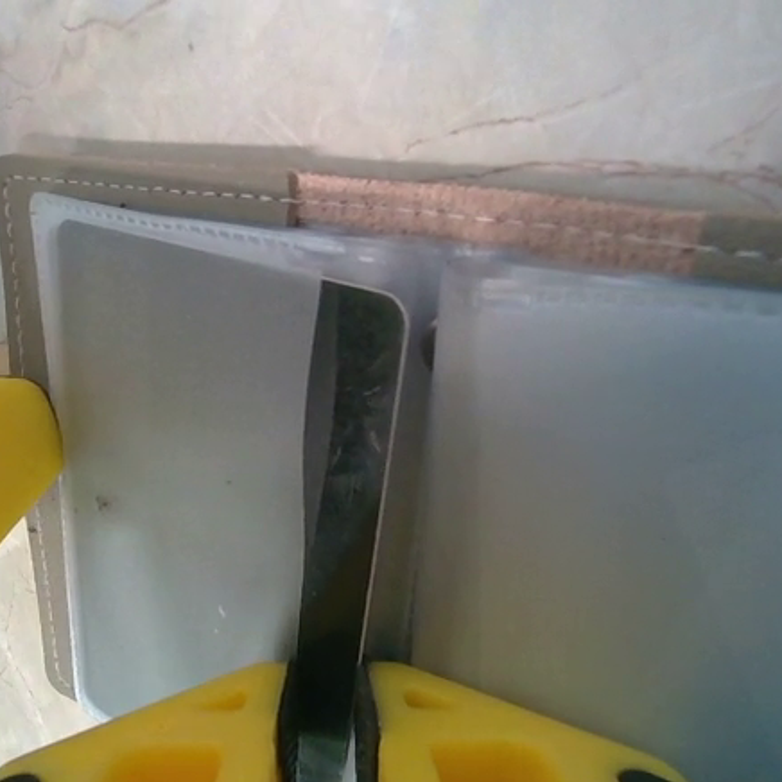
I need to line up with the black credit card located at (348, 503). How far sideways? Measure in cm. Return JSON. Use signs: + is right. -> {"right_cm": 0.3}
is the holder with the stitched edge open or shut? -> it's lying open.
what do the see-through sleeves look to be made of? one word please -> plastic
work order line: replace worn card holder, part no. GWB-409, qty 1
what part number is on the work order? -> the part number is GWB-409.
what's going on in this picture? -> a yellow gripper is holding a dark card with rounded corners that's partly tucked into a clear plastic sleeve of an open card holder on a marble-like surface.
